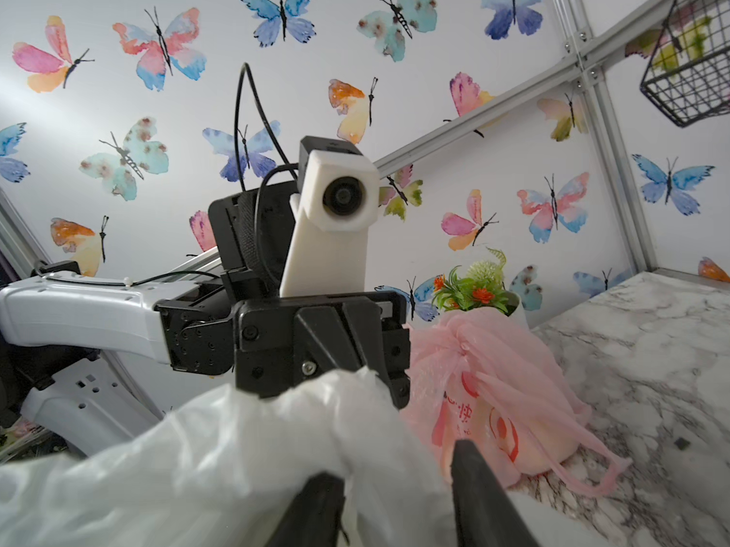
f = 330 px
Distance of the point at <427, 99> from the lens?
About 61 cm

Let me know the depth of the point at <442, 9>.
About 58 cm

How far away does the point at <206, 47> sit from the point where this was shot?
About 61 cm

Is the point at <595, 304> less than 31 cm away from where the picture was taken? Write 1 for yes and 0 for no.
0

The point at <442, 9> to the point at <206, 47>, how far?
About 43 cm

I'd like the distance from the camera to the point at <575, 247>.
About 64 cm

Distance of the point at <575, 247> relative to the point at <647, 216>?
About 13 cm

